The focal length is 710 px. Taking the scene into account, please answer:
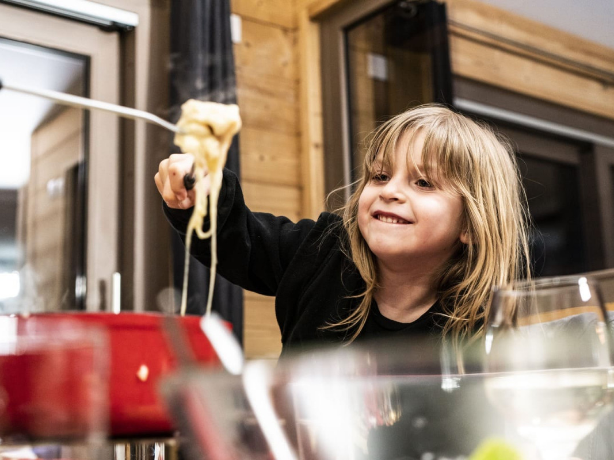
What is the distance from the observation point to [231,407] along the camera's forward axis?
31 cm

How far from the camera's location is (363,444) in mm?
344

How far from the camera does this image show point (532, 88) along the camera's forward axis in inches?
92.9

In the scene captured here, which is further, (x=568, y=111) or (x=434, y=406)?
(x=568, y=111)

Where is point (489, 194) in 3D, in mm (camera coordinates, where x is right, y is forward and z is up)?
(309, 1193, 61)

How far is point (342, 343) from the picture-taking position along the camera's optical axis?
106cm

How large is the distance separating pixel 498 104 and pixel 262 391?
2.27m

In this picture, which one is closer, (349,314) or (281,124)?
(349,314)

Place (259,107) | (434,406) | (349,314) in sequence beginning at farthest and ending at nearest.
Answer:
1. (259,107)
2. (349,314)
3. (434,406)

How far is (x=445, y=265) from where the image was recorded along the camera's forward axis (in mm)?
1188

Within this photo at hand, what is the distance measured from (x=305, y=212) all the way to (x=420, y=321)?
5.74ft

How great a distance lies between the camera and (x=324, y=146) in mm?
2805

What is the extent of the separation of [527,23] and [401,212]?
1.58 meters

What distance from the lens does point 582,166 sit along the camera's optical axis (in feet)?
7.36

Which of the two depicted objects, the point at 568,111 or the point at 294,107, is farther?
the point at 294,107

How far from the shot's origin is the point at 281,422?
32 cm

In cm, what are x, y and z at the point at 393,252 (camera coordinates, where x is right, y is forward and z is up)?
(13, 106, -3)

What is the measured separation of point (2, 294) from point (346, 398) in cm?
215

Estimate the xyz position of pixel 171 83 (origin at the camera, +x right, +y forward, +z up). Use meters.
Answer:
(-0.47, 2.44, 0.51)

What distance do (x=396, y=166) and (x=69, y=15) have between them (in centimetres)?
178

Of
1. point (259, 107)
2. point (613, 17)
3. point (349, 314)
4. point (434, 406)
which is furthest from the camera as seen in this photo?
point (259, 107)

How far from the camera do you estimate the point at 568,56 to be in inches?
91.4

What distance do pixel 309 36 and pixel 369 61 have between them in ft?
1.00
